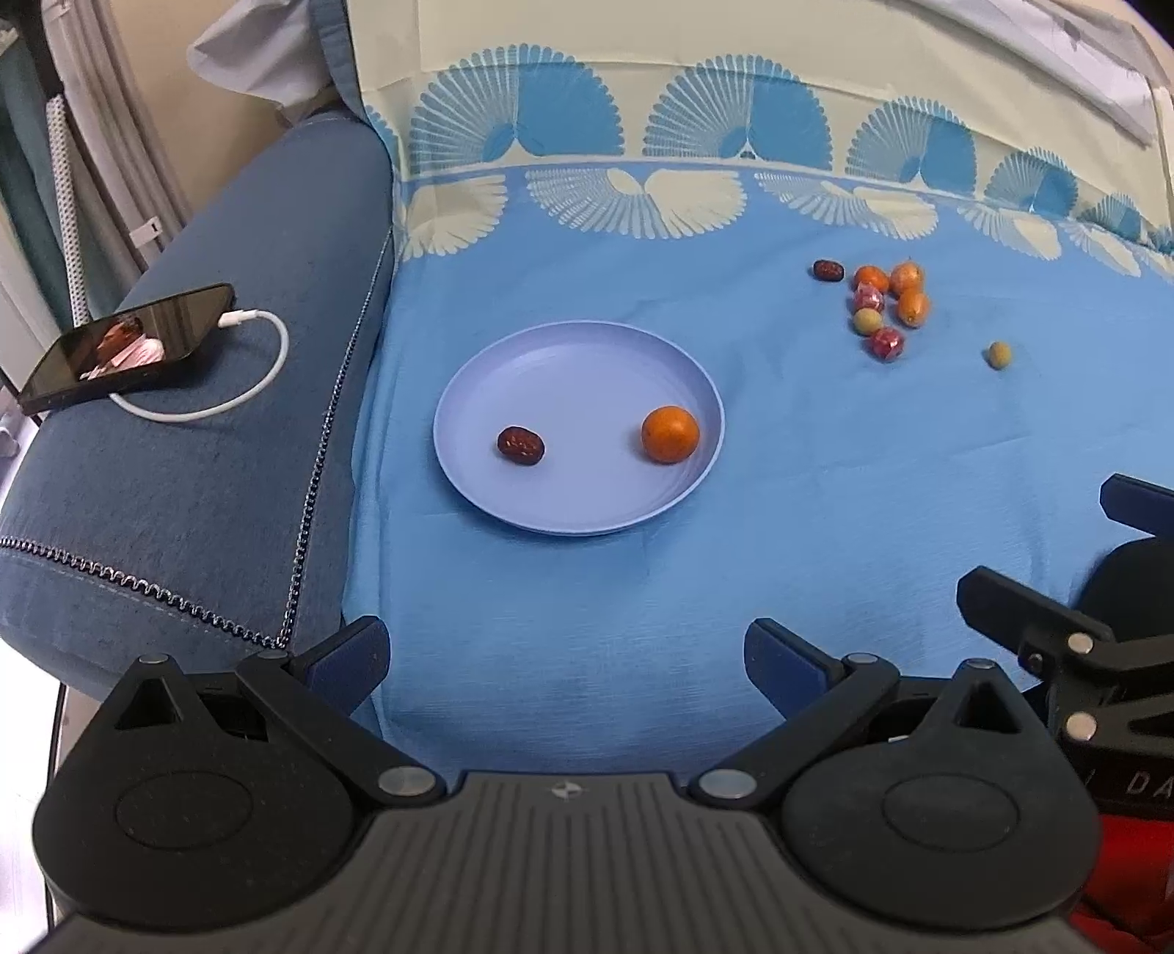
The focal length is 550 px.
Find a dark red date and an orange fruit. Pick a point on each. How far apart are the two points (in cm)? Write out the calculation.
Dark red date: pixel (519, 445), depth ≈ 36.2 cm
Orange fruit: pixel (670, 432), depth ≈ 34.7 cm
Gap across the image ≈ 9.8 cm
Depth gap = 36.2 − 34.7 = 1.5 cm
Total distance = √(gap across the image² + depth gap²) = √(9.8² + 1.5²) = 9.9 cm
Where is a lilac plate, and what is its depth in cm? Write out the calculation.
Position in the image: (585, 385)
Opposite edges: (434, 428), (723, 428)
Apparent span = 723 − 434 = 289 px
True span ≈ 19.9 cm
Depth = focal length × true span / apparent span = 550 × 19.9 / 289 = 37.9 cm
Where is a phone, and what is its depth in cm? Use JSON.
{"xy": [128, 349], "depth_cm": 22.8}
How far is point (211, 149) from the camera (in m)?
0.670
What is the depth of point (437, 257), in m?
0.552
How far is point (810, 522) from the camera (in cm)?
33.4
